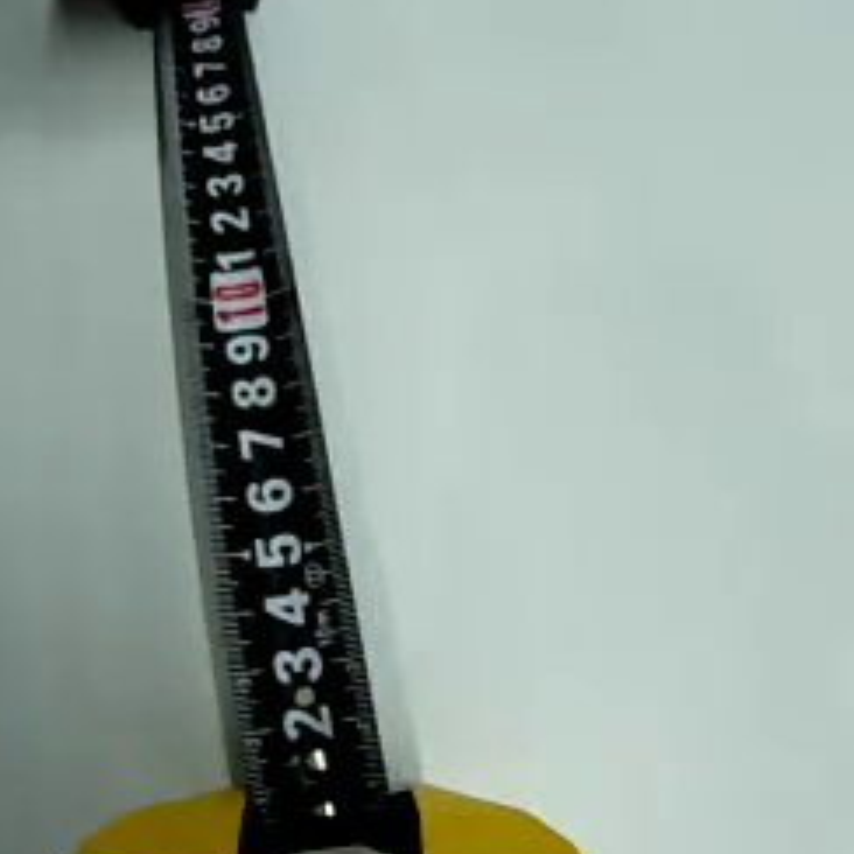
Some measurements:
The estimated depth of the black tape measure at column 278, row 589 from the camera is 11.4 cm.
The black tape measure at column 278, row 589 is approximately 2.2 cm in width.
